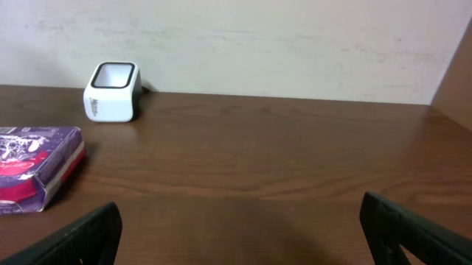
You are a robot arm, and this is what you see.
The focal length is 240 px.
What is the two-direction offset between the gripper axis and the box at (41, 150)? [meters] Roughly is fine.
The gripper should go 0.24 meters to the left and 0.07 meters down.
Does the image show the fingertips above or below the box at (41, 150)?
In the image, the fingertips are below the box at (41, 150).
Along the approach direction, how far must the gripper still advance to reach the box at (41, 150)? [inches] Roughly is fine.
It's 7 inches.
